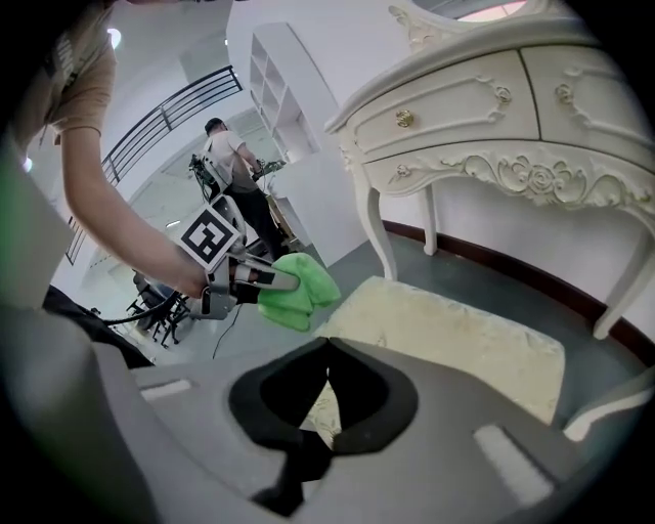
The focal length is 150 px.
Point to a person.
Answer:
[231,155]

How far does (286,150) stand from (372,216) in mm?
1511

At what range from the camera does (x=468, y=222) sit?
583mm

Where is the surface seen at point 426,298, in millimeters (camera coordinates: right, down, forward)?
(146, 56, 205)

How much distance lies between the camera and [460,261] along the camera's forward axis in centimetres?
69.0

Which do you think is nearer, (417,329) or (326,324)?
(417,329)

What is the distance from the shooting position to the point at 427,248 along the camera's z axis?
814 millimetres

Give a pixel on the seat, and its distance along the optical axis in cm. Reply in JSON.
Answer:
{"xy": [450, 337], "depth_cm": 14.6}

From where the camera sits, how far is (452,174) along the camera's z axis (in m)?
0.21

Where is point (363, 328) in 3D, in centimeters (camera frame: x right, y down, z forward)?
(5.2, 9.9, 21.4)

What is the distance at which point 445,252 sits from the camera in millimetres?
785

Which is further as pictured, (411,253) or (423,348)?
(411,253)

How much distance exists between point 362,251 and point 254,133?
4012 mm

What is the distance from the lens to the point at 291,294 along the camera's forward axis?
0.26m

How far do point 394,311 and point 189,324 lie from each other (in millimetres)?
2358

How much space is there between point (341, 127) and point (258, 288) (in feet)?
1.51

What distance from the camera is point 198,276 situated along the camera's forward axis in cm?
17.6

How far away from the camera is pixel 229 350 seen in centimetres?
89.9

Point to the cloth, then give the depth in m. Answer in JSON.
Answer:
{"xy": [297, 290], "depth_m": 0.268}

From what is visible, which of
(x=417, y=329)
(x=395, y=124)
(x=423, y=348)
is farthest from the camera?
(x=395, y=124)
